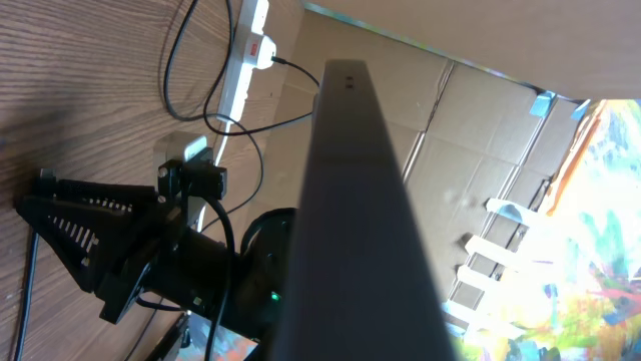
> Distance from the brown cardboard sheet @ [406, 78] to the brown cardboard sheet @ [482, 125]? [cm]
Approximately 26.6 cm
